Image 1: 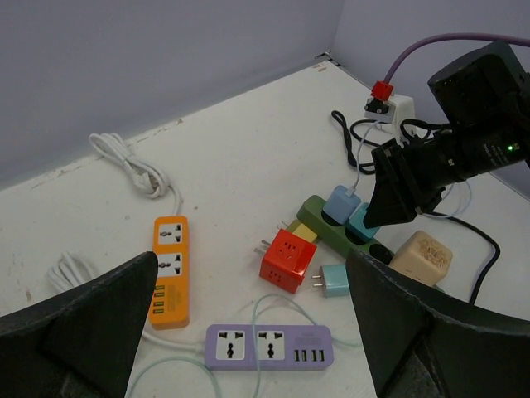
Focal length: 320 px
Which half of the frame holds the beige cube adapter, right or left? right
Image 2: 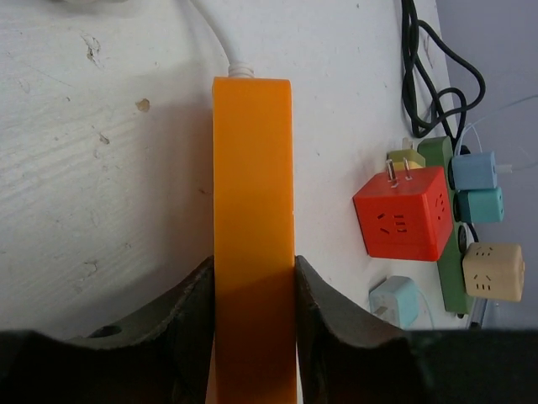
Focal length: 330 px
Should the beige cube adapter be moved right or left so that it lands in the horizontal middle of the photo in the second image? left
